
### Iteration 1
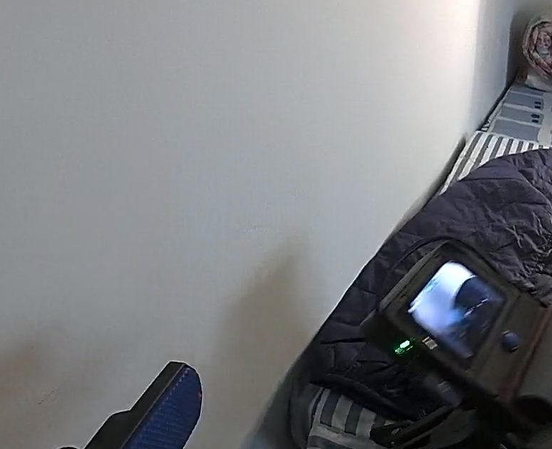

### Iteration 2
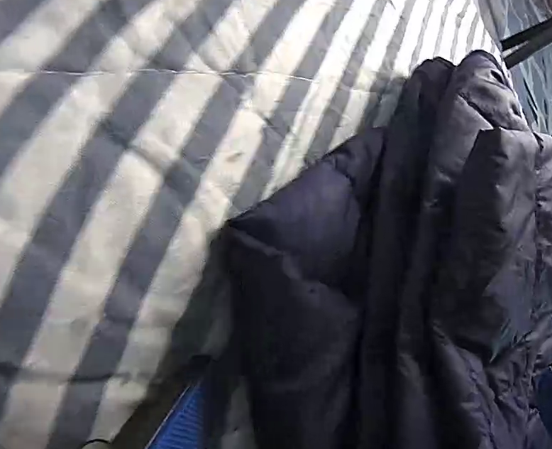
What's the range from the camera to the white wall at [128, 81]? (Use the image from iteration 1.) 18.8 centimetres
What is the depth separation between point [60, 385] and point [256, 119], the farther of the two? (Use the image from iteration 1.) 8.8 centimetres
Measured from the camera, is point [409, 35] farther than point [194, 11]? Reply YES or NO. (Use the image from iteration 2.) YES
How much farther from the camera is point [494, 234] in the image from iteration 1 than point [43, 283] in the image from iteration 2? 40.2 centimetres
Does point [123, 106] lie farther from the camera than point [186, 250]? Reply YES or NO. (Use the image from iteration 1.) NO
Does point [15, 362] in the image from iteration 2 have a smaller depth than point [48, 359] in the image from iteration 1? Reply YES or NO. YES
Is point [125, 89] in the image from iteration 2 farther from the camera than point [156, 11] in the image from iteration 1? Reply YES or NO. NO
